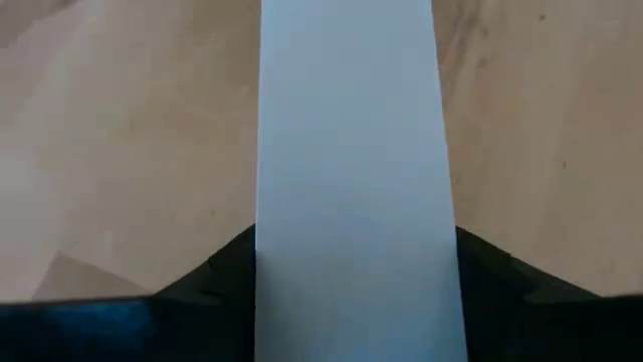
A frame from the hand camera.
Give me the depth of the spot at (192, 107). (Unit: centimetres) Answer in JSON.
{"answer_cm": 13.0}
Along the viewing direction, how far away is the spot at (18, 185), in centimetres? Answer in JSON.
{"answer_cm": 11.8}
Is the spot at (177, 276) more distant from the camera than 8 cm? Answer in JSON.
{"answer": true}
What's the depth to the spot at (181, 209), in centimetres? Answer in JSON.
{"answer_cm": 12.0}
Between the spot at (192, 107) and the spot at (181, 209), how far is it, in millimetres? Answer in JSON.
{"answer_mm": 41}
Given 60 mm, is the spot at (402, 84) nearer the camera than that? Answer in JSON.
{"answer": false}
